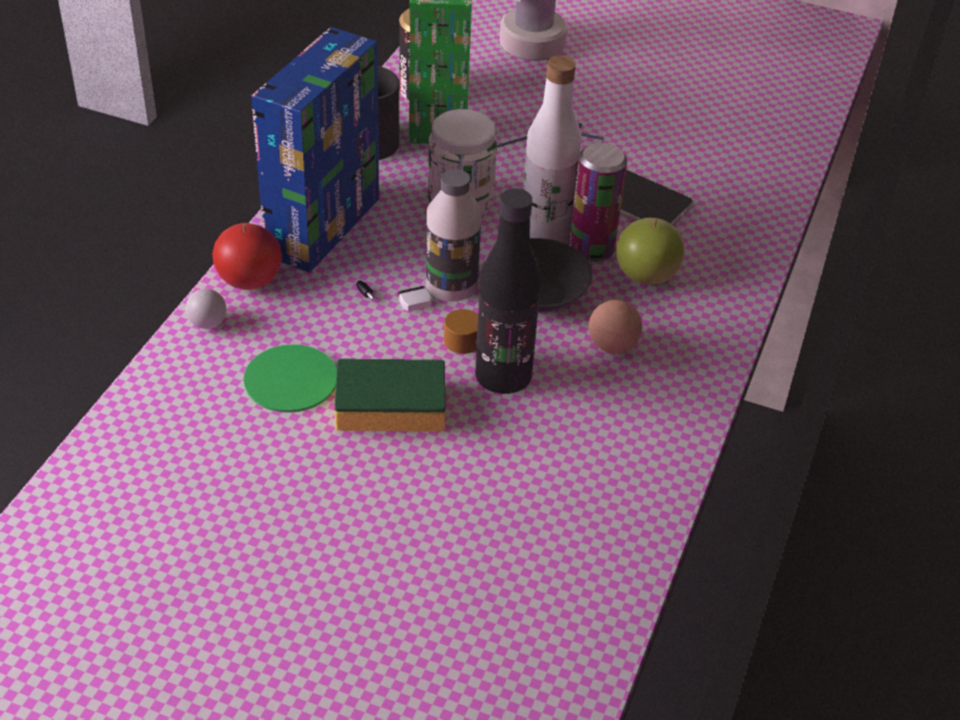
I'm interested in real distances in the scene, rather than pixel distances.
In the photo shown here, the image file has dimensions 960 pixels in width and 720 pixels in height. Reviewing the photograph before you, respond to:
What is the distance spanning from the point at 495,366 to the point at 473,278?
0.15 meters

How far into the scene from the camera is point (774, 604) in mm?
2267

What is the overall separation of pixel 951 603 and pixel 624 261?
108.3cm

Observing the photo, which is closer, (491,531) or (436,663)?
(436,663)

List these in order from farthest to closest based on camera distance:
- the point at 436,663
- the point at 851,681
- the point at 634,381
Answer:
the point at 851,681 → the point at 634,381 → the point at 436,663

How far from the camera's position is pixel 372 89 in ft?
5.08

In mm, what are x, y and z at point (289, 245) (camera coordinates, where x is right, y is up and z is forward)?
(-212, 127, 1552)

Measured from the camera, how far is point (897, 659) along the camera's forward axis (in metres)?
2.20

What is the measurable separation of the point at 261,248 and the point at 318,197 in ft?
0.28

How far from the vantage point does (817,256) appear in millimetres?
2329

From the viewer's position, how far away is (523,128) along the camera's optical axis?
1.79 meters

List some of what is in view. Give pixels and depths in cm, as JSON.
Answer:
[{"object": "cylinder", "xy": [461, 331], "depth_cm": 146.6}, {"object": "bottle", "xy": [553, 155], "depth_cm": 152.1}]

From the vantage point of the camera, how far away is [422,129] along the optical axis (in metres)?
1.74

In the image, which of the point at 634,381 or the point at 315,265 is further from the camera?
the point at 315,265

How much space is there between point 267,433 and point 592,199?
443 mm

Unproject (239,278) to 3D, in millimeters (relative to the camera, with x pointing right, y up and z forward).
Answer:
(-259, 88, 1504)

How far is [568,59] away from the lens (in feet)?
4.86

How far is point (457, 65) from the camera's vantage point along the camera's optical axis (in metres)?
1.67
